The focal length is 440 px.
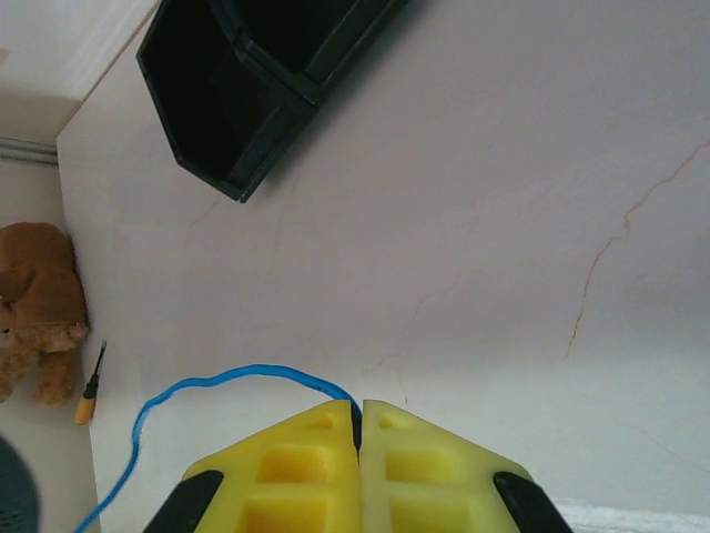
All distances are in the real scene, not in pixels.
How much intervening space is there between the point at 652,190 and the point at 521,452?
0.567ft

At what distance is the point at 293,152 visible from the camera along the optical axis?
1.317 feet

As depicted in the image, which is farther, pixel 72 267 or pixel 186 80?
pixel 72 267

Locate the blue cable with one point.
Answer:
(242,372)

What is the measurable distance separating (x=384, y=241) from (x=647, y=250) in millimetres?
172

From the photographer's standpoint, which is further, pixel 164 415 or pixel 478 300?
pixel 164 415

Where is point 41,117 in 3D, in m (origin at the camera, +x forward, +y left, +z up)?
(0.741, 0.534, 0.256)

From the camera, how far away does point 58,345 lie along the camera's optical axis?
68.5 centimetres

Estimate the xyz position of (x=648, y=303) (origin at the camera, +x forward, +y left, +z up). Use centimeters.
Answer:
(23.1, -15.8, -2.0)

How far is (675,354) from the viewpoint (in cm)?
22.4

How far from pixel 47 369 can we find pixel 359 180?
0.655 m

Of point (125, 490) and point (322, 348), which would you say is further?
point (125, 490)

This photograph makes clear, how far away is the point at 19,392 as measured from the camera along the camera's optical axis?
721mm

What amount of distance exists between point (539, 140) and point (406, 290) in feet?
0.445

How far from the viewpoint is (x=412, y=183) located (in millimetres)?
322

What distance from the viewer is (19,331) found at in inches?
25.71

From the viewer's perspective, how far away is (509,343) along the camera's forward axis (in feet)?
0.914

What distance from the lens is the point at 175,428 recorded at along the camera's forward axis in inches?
21.68
